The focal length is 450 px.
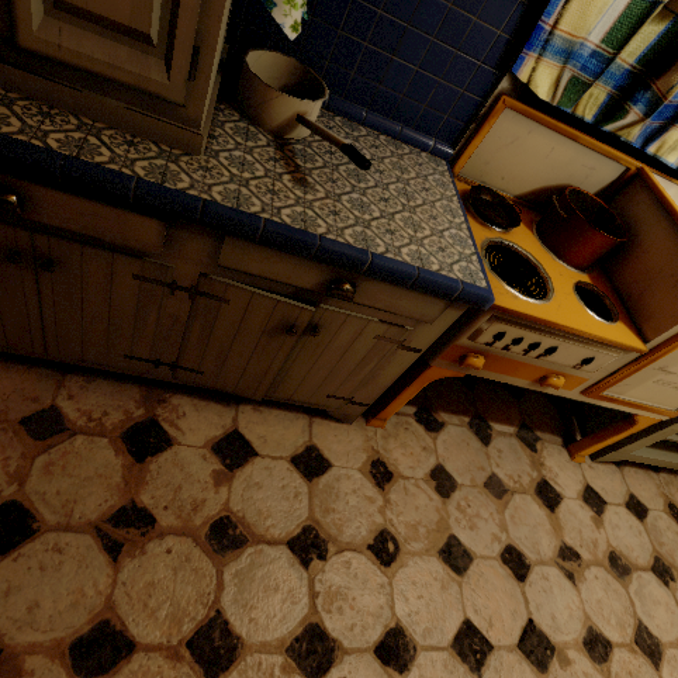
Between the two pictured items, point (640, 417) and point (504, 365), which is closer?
point (504, 365)

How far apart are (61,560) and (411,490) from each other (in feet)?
3.77

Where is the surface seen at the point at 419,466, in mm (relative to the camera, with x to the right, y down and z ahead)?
(318, 507, 1783)

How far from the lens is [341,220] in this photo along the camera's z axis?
1092 mm

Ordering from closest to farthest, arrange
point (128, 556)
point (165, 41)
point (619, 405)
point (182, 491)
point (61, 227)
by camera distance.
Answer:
point (165, 41), point (61, 227), point (128, 556), point (182, 491), point (619, 405)

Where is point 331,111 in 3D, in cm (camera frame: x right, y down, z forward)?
(-3, -70, 141)

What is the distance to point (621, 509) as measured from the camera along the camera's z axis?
6.97ft

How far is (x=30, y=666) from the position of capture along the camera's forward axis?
0.98m

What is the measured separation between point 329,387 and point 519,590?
103cm

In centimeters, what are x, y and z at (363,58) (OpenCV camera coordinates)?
(7, -80, 132)

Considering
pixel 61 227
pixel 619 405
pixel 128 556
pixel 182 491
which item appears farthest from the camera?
pixel 619 405

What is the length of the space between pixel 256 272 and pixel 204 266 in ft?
0.41

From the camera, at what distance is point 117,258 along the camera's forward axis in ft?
3.40

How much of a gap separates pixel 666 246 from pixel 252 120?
4.35 feet

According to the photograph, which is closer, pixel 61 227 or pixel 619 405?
pixel 61 227

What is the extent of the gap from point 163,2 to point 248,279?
551 mm

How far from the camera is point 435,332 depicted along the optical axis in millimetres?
1327

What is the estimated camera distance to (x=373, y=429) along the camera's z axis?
179cm

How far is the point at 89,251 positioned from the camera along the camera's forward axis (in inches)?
40.0

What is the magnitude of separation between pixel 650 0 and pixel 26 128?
4.99 ft

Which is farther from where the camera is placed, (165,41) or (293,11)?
(293,11)

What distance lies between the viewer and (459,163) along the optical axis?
61.3 inches

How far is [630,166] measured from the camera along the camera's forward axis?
5.27 feet
